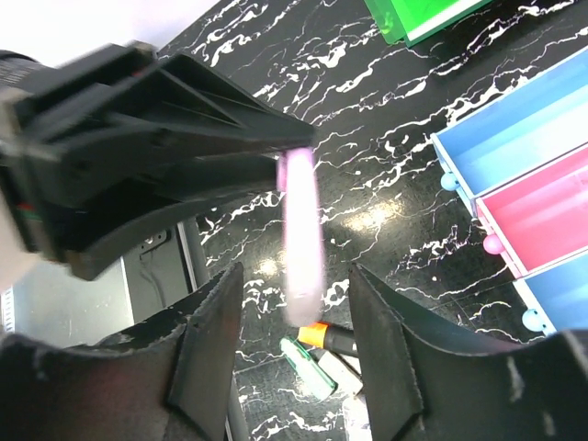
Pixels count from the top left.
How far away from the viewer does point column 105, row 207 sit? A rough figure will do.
16 cm
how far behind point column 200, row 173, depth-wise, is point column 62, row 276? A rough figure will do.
50 cm
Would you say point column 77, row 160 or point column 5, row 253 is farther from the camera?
Point column 5, row 253
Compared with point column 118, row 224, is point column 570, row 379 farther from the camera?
No
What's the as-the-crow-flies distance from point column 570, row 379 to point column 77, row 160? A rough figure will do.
14 cm
